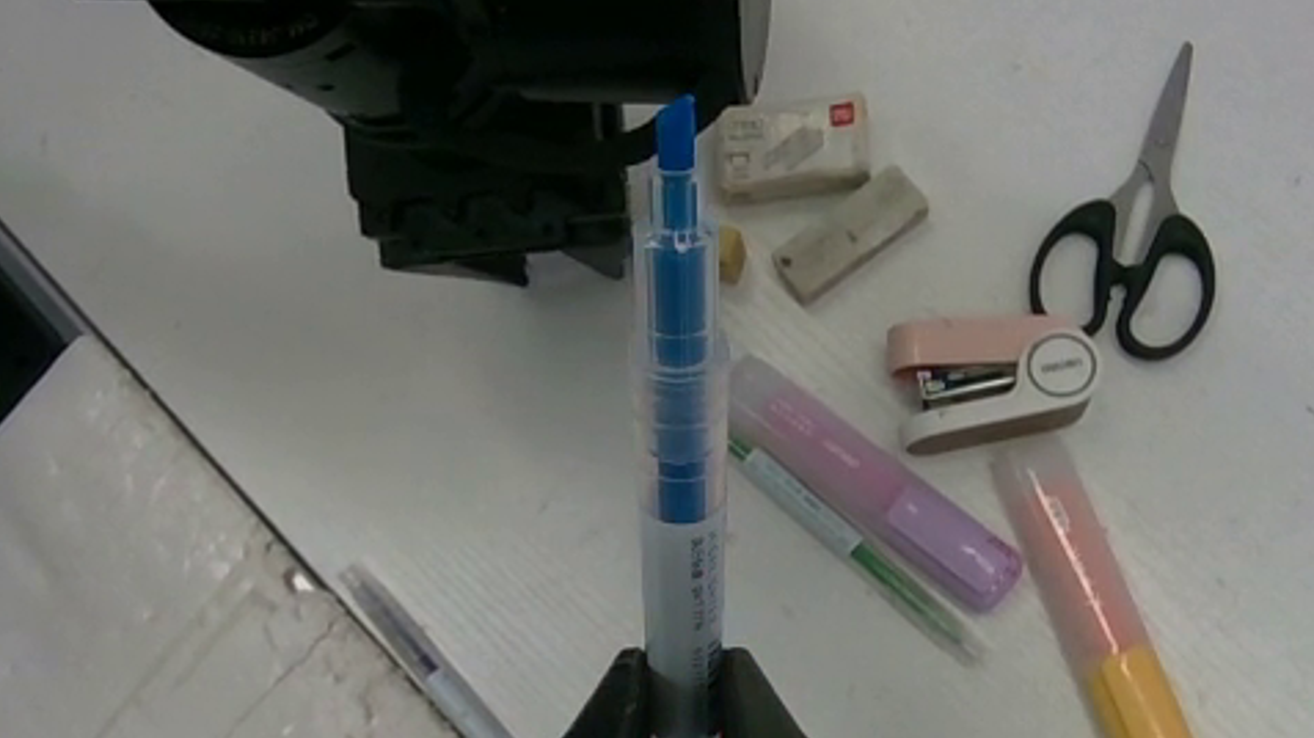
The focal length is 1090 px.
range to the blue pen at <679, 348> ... 10.9 cm
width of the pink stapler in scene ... 3.8 cm
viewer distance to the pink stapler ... 34.5 cm
